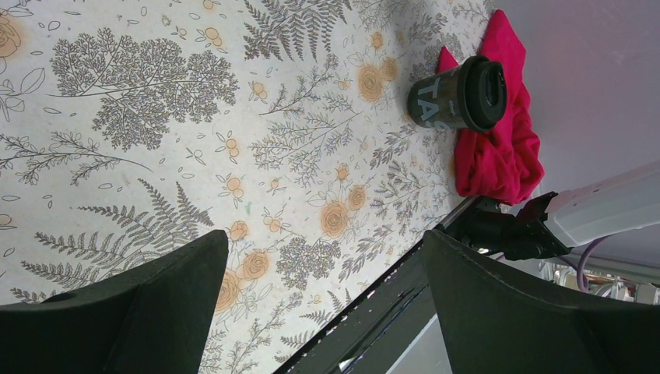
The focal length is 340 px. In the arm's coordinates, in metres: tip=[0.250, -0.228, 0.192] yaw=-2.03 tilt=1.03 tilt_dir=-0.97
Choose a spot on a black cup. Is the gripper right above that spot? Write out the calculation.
Black cup: at (457, 99)
Spot straight below the gripper: (196, 206)
Offset right in the image ~ 0.263 m
Offset up in the image ~ 0.118 m
Image right, in the arm's axes = (cos(yaw), sin(yaw)) = (cos(-2.03), sin(-2.03)) = (-0.443, -0.896)
Image up, in the arm's axes = (-sin(yaw), cos(yaw)) = (0.896, -0.443)
Move = offset right * image right + offset up * image up = 0.263 * (-0.443, -0.896) + 0.118 * (0.896, -0.443) = (-0.011, -0.288) m
Goal = tip + move = (0.250, -0.228) + (-0.011, -0.288) = (0.239, -0.516) m
Length of the move = sqrt((-0.011)**2 + (-0.288)**2) = 0.288 m
Lined up (within 0.02 m)? 0.288 >= 0.02, so no
